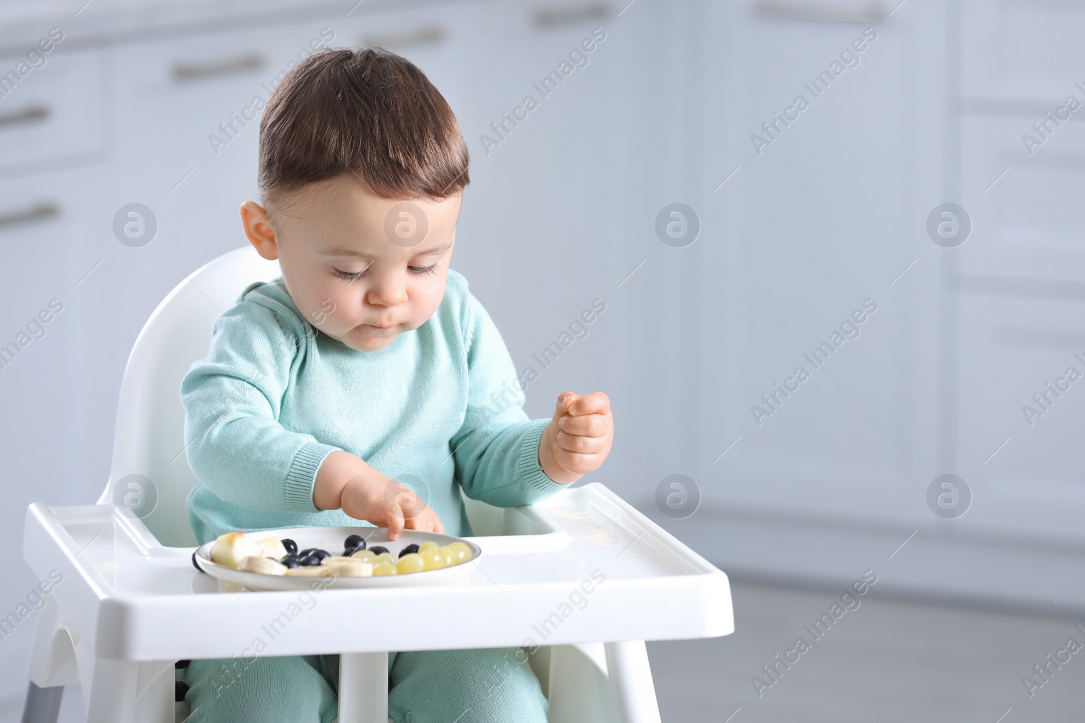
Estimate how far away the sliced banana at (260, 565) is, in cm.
233.0
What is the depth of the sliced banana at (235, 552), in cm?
235.5
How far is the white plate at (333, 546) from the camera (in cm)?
236.6
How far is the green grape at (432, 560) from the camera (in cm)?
236.5
